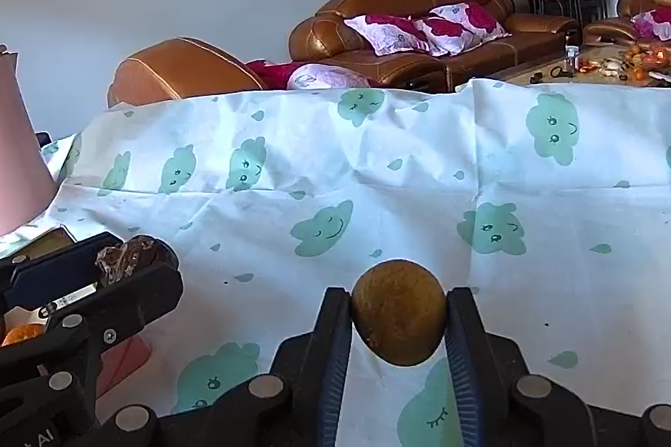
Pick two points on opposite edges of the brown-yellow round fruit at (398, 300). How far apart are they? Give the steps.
Physical size ≈ 2.9 cm
Edge pixels: (398, 260), (398, 365)
Size in pixels = 365 - 260 = 105 px
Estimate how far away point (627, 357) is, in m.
0.182
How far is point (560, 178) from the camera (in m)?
0.337
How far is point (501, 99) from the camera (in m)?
0.373
